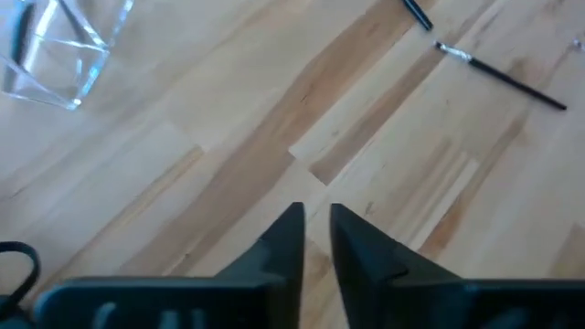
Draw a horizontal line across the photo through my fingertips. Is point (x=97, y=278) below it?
Yes.
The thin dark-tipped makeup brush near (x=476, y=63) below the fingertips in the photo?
No.
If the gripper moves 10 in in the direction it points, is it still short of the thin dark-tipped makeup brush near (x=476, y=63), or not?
No
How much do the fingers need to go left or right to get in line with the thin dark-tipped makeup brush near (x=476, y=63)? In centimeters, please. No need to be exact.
About 17 cm right, I think.
